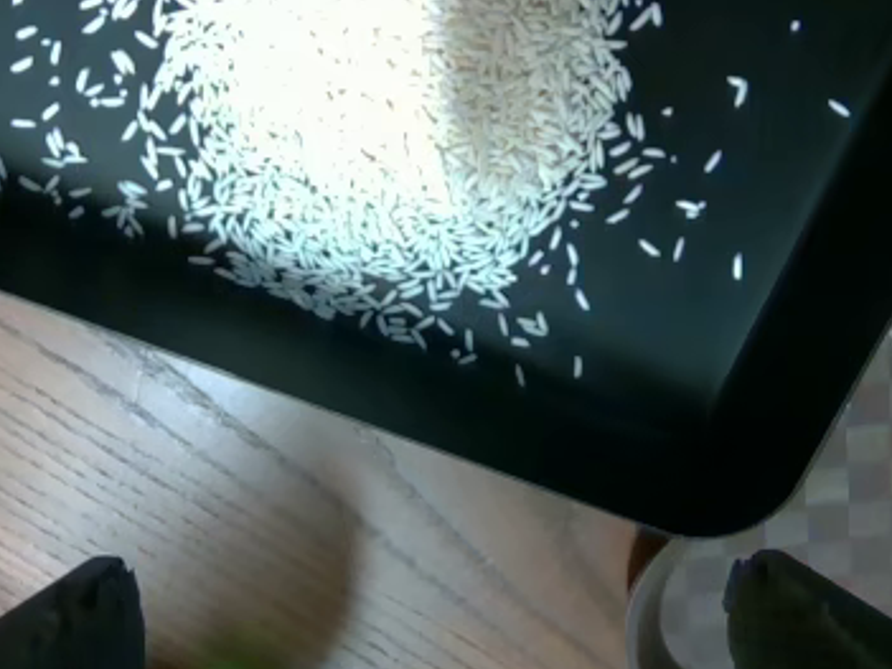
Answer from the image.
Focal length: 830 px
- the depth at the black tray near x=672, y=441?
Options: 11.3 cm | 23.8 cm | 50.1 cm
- 23.8 cm
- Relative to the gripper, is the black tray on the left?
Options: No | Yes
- No
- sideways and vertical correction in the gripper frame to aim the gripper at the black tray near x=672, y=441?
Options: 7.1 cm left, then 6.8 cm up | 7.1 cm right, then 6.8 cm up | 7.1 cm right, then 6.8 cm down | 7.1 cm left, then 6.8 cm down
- 7.1 cm right, then 6.8 cm down
